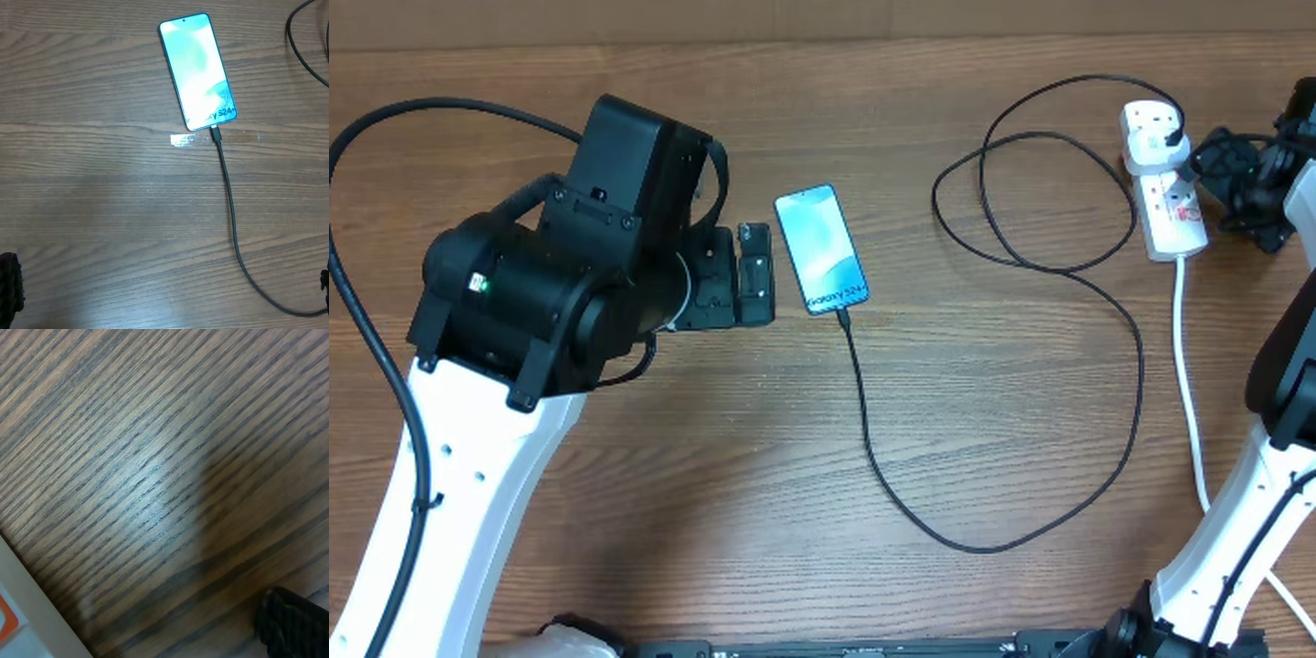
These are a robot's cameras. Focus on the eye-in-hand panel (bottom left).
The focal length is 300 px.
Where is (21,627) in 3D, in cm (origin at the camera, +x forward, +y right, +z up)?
(9.4, -4.8, -4.5)

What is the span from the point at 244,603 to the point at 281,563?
18 millimetres

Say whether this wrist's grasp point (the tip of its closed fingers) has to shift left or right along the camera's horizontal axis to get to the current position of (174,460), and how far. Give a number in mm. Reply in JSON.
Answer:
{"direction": "right", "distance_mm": 17}

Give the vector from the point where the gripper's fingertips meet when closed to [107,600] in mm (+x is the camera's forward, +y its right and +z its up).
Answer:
(16, -8, -6)

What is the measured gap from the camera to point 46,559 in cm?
11.2

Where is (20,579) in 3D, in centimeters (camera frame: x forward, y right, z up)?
(10.5, -5.4, -3.3)

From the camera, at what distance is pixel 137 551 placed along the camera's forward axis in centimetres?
10.8

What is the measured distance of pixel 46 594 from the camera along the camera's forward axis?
4.43 inches

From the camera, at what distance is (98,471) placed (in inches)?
4.31

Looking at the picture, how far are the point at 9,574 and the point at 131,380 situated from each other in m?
0.085

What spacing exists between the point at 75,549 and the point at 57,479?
0.092 ft

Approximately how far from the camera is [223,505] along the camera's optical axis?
10.5 centimetres

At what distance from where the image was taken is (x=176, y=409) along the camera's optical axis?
0.348 feet

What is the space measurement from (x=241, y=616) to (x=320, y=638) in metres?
0.031

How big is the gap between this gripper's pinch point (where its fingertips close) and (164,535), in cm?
2.7

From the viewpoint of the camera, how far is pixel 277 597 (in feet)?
0.315

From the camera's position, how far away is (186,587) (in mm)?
107

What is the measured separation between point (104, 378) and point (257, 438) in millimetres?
59

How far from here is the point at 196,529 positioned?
107 mm

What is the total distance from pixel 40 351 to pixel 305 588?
0.422ft

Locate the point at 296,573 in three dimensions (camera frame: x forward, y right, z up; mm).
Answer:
(104, 43, -26)
